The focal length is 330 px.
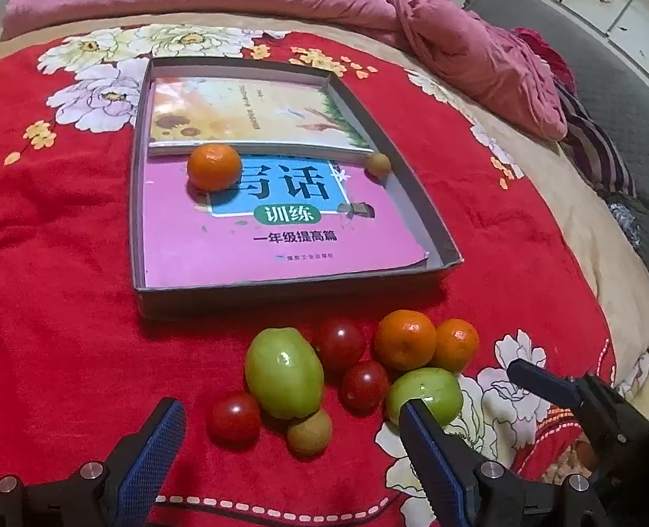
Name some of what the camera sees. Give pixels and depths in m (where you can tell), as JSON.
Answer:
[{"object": "red blanket", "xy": [9, 269]}, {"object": "shallow grey box", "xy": [430, 227], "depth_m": 0.272}, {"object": "pink quilt", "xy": [435, 30]}, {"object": "small brown longan", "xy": [379, 163], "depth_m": 0.300}]

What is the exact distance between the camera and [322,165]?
293 millimetres

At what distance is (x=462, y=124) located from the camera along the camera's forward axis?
0.471m

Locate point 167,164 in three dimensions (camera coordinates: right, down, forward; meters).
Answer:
(-0.121, -0.083, 0.232)

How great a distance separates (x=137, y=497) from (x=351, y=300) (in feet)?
0.594

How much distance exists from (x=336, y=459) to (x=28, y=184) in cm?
30.0

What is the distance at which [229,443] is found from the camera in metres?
0.149

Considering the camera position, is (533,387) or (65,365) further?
(533,387)

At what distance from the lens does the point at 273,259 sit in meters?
0.216

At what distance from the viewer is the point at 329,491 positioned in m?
0.154

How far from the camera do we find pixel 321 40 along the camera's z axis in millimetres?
468

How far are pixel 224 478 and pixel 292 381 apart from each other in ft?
0.211

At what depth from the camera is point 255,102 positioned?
0.311 m

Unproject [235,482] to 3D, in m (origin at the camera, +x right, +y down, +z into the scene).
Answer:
(-0.045, 0.112, 0.138)

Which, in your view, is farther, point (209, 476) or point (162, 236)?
point (162, 236)

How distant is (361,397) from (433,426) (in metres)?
0.094

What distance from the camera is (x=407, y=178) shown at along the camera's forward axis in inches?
11.60

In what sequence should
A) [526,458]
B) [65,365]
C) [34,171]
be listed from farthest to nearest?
[526,458]
[34,171]
[65,365]
